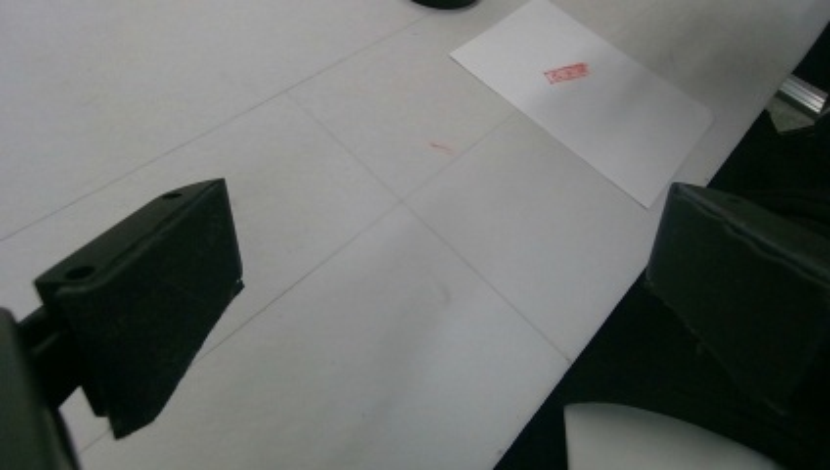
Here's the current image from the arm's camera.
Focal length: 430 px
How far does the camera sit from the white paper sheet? 0.263 meters
